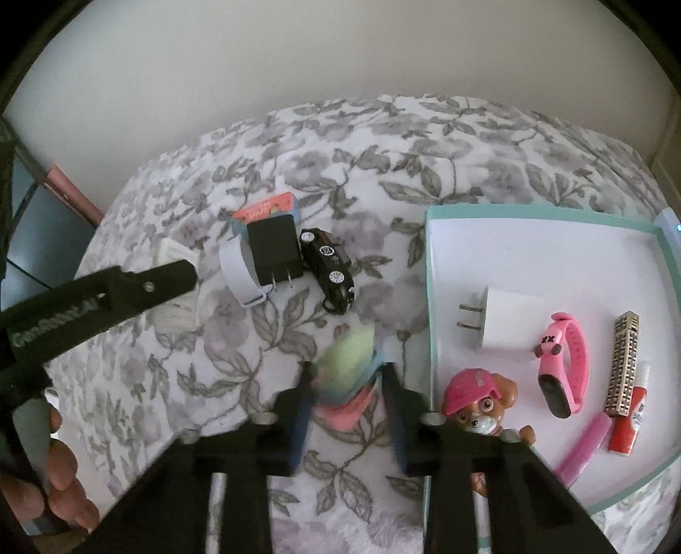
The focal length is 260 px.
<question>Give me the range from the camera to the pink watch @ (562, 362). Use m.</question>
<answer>About 0.105 m</answer>
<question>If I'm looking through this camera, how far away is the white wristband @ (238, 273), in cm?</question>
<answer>About 18.6 cm</answer>
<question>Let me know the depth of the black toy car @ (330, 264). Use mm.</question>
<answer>About 181 mm</answer>
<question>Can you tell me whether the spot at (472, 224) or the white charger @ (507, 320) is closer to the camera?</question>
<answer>The white charger @ (507, 320)</answer>
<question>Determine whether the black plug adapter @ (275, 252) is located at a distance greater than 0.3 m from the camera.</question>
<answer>No</answer>
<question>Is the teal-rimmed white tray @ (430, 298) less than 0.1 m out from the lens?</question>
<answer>No</answer>
